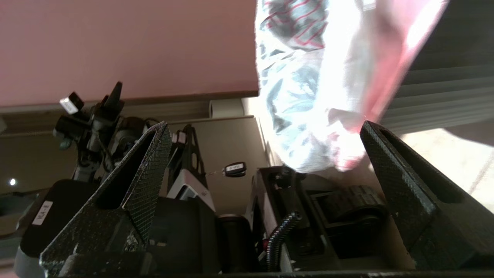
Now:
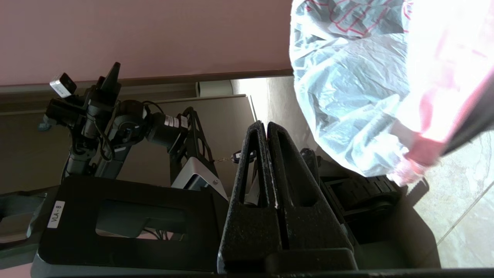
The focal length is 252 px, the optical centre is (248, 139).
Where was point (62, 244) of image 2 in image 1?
[43, 240]
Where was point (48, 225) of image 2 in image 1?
[33, 222]
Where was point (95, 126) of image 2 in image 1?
[98, 140]
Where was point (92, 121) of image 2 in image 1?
[96, 135]
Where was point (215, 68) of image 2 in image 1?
[216, 88]
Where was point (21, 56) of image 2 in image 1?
[42, 79]
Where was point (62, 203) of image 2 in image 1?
[50, 203]
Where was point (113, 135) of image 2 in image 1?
[114, 149]
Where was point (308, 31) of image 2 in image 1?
[271, 45]
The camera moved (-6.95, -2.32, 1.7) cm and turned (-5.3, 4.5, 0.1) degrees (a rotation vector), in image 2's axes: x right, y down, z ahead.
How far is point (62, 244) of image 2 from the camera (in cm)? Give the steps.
Same point in image 1: (43, 240)
Lens distortion: small
Without the rotation = (43, 240) rotated by (5.3, -4.5, -0.1) degrees = (16, 220)
Shift in x = 16 - 62 = -46 px
Pixels from centre = 16 - 248 = -232 px
Depth = (focal length · move right - pixels from centre · move ahead) / shift = (252 · (-6.95) - (-232) · 1.7) / (-46) = (-1751.4 - (-394.4)) / (-46) = -1357 / (-46) = 29.5 cm
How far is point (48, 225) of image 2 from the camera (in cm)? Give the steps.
Same point in image 1: (33, 222)
Lens distortion: small
Without the rotation = (33, 222) rotated by (5.3, -4.5, -0.1) degrees = (3, 202)
Shift in x = 3 - 48 = -45 px
Pixels from centre = 3 - 248 = -245 px
Depth = (focal length · move right - pixels from centre · move ahead) / shift = (252 · (-6.95) - (-245) · 1.7) / (-45) = (-1751.4 - (-416.5)) / (-45) = -1334.9 / (-45) = 29.7 cm
